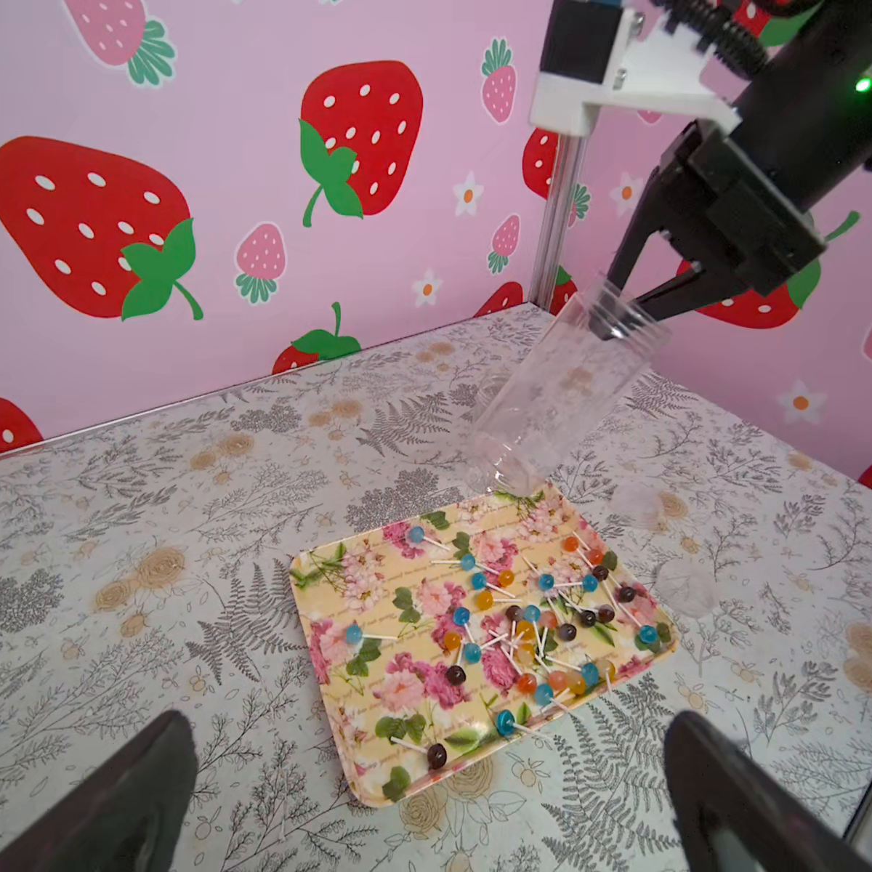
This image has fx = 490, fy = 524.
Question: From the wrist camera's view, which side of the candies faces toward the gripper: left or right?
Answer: left

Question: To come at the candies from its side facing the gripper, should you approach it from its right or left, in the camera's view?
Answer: left

